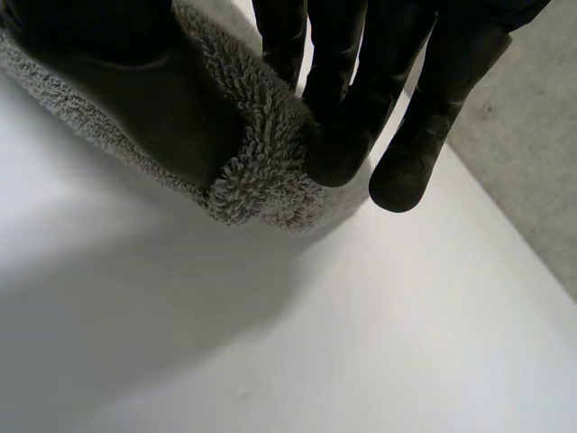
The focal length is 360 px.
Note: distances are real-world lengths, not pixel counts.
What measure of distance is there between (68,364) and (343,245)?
17.6cm

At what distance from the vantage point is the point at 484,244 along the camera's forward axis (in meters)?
0.430

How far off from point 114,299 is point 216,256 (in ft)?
0.177

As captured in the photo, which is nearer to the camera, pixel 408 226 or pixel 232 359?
pixel 232 359

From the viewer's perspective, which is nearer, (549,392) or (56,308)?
(56,308)

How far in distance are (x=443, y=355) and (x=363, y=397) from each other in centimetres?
9.5

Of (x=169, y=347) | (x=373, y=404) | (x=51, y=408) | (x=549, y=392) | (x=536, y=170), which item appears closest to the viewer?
(x=51, y=408)

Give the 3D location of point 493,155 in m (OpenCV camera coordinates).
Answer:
(0.327, -0.091, 0.553)

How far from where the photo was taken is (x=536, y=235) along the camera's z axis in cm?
54.2

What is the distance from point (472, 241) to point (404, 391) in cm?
26.8

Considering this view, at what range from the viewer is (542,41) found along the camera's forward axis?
486 millimetres

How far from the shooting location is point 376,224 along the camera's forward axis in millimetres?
296

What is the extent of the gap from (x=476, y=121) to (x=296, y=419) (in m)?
0.552

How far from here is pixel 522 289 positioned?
42.7 centimetres

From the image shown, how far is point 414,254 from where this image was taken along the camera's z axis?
0.306 meters

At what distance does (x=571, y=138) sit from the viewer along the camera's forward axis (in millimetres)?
491

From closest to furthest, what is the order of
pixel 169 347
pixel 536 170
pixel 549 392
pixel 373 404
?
pixel 169 347 → pixel 373 404 → pixel 549 392 → pixel 536 170

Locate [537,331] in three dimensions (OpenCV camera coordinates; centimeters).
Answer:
(27.5, 12.8, 38.3)

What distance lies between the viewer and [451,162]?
1.775ft

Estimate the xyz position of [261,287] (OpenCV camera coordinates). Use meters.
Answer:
(-0.012, 0.038, 0.184)

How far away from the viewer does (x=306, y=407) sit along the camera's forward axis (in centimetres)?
16.1

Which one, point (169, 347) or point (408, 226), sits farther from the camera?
point (408, 226)

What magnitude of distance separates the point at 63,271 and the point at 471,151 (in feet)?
1.952
